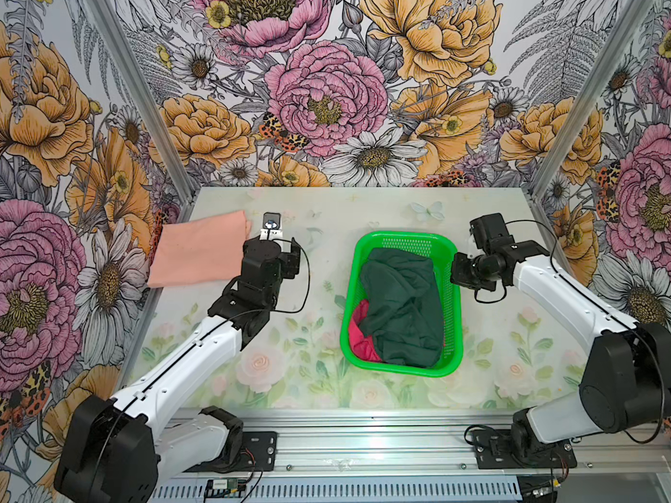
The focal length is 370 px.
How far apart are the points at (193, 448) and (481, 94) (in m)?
1.030
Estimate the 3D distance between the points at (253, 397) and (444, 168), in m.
0.875
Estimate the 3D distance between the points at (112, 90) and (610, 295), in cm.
134.9
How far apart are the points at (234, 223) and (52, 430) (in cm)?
61.1
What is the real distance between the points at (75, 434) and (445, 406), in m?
0.682
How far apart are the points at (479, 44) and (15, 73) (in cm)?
95.1
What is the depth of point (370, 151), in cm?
115.6
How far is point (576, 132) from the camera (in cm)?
106.6
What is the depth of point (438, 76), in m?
0.970
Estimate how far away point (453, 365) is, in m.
0.766
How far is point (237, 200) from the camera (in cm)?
124.9
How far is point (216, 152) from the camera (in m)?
1.159
